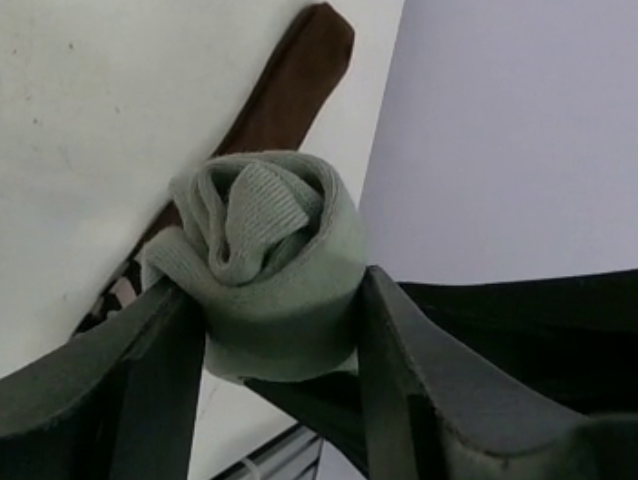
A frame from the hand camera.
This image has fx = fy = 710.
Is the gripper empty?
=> No, it's holding something.
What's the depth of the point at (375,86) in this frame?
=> approx. 24.8 inches
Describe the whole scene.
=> Two dark gripper fingers pinch a rolled, pale grey-green knitted item that looks like a sock. Behind it, a long brown item with a patterned part lies on a white surface with a few small specks. A plain pale lilac area fills the upper right, with something very dark below it.
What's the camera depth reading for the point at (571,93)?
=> approx. 25.5 inches
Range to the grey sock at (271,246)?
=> approx. 5.0 inches
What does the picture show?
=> A gripper's two dark fingers hold a rolled-up, pale grey-green knitted item that looks like a sock, above a white surface.
